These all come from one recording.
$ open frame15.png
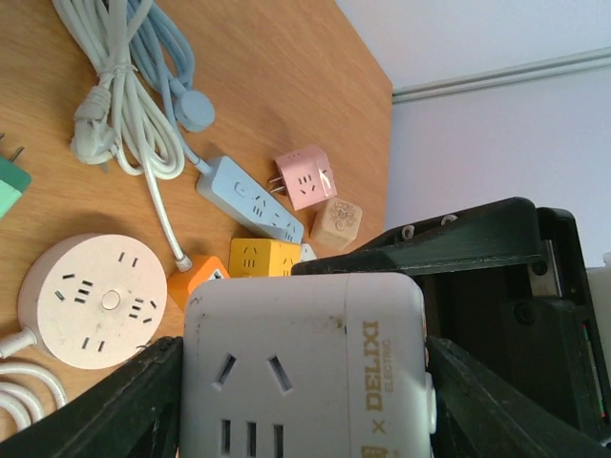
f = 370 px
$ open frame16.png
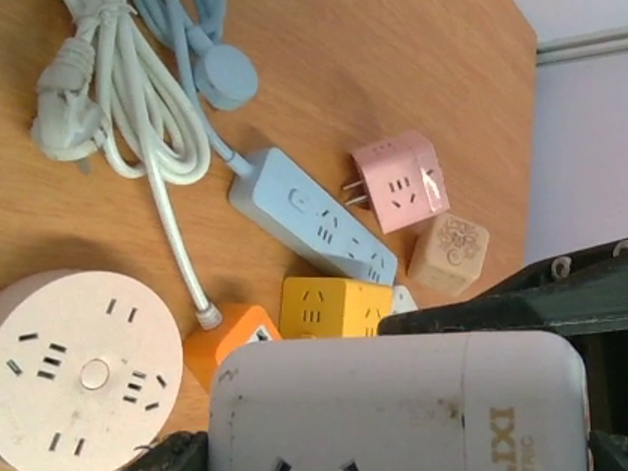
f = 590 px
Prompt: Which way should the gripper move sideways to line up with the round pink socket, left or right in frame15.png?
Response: Left.

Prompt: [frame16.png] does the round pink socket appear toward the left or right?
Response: Left.

